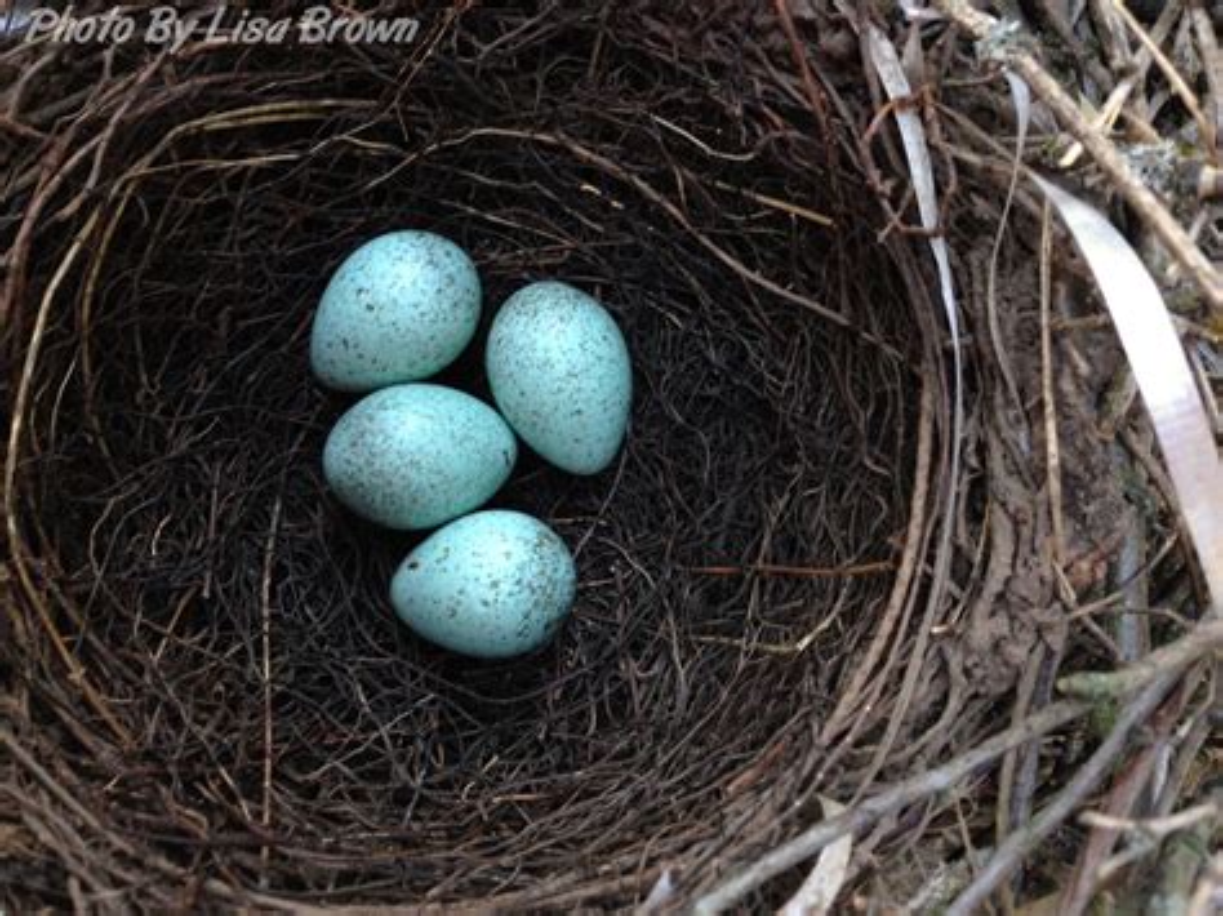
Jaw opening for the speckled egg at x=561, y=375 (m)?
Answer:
Roughly 0.019 m.
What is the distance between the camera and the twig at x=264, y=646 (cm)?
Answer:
Maybe 31.8 cm.
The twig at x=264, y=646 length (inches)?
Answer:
Estimated 2.2 in.
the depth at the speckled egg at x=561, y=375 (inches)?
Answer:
I'd say 12.3 in.
